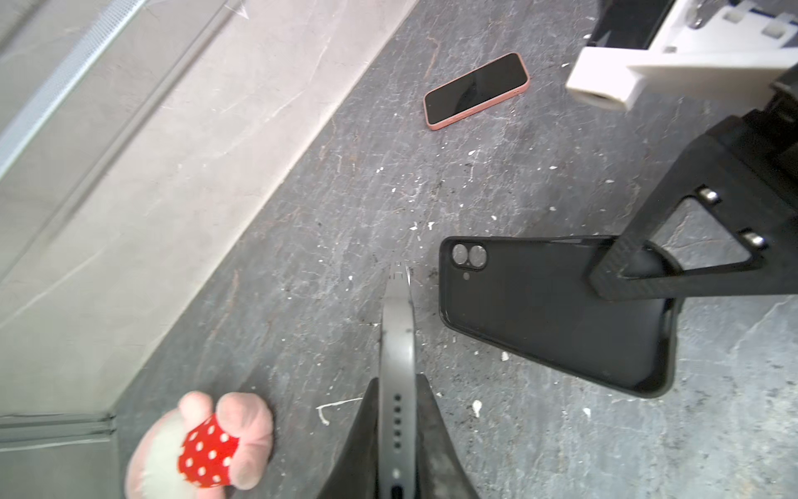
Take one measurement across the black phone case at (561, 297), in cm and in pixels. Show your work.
True size ~ 8.3 cm
Edge pixels: (540, 362), (581, 237)
Size in the image = sqrt((581 - 540)**2 + (362 - 237)**2) = 132 px
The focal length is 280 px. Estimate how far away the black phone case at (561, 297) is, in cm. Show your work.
Distance from the camera = focal length * true size / size in the image = 280 * 8.3 / 132 = 17.6 cm
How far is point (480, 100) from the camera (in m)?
0.402
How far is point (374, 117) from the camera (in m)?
0.515
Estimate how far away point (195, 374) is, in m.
0.469
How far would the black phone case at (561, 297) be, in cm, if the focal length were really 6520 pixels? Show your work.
Distance from the camera = focal length * true size / size in the image = 6520 * 8.3 / 132 = 410.0 cm
